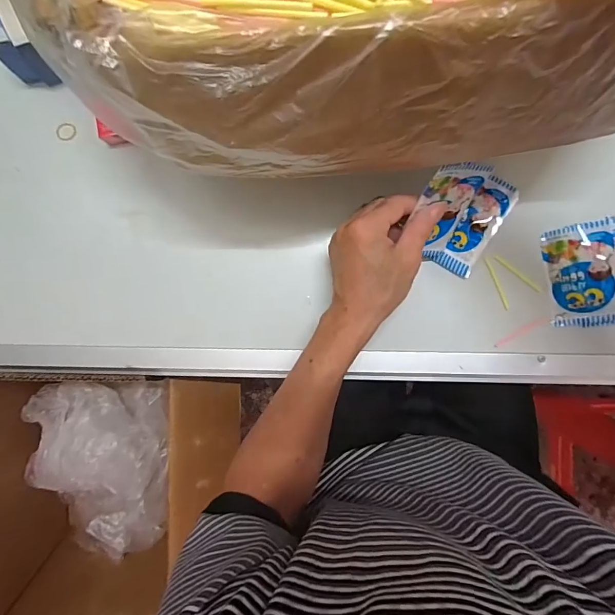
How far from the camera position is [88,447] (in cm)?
57.2

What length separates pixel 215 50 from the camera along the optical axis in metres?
0.207

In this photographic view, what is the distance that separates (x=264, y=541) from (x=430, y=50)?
35.1cm

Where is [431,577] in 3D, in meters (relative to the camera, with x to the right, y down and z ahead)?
(0.075, 0.164, 0.237)

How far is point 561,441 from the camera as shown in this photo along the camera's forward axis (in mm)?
972

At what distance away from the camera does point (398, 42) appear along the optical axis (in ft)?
0.677

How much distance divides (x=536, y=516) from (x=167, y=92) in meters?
0.365

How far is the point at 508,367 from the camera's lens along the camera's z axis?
0.446 meters

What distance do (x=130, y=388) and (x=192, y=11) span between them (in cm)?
61.9

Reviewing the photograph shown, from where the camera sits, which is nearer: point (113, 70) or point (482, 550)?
point (113, 70)

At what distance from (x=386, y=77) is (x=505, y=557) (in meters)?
0.308

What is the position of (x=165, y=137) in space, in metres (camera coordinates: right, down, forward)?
(-0.099, -0.119, 0.274)

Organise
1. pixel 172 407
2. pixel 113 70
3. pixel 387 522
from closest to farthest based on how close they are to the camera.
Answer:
pixel 113 70
pixel 387 522
pixel 172 407

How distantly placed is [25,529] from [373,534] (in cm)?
65.6

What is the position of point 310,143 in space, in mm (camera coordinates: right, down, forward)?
(2, -109, 261)

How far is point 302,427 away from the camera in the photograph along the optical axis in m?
0.358

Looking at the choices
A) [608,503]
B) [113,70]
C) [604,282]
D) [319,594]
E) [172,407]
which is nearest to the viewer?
[113,70]

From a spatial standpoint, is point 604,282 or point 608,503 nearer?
point 604,282

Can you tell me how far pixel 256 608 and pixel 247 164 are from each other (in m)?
0.300

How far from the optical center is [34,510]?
670mm

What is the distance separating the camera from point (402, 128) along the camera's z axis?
26.8 cm

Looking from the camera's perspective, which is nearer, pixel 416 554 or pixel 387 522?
pixel 416 554

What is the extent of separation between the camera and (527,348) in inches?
17.10
